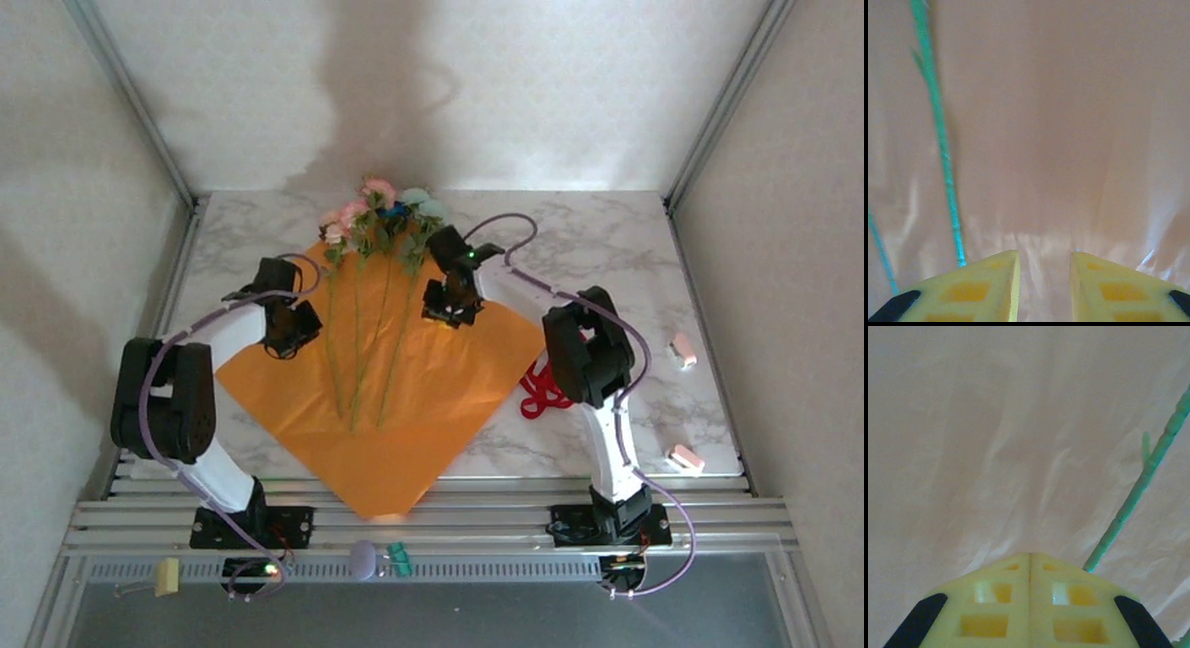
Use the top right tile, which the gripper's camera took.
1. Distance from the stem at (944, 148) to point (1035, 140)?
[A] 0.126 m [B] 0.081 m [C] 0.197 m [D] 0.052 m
D
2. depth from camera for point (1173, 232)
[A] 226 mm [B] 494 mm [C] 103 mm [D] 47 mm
C
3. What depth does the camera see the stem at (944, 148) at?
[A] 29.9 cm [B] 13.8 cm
B
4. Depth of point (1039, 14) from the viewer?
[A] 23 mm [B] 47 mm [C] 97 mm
C
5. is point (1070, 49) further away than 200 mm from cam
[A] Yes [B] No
B
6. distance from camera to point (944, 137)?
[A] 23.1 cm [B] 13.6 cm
B
